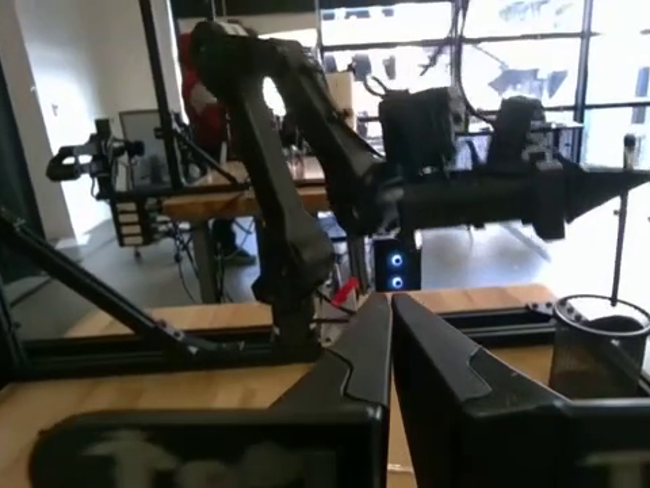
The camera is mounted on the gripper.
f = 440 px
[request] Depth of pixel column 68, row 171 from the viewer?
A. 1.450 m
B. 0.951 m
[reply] A. 1.450 m
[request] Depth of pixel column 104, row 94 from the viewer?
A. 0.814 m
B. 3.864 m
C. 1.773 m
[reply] B. 3.864 m
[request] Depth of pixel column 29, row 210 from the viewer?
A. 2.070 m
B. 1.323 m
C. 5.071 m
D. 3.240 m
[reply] D. 3.240 m
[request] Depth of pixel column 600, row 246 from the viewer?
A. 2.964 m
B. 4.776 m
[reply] A. 2.964 m
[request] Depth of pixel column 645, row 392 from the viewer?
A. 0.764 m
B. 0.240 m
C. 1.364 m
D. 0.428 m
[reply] D. 0.428 m
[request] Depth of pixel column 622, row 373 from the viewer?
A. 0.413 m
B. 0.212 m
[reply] A. 0.413 m
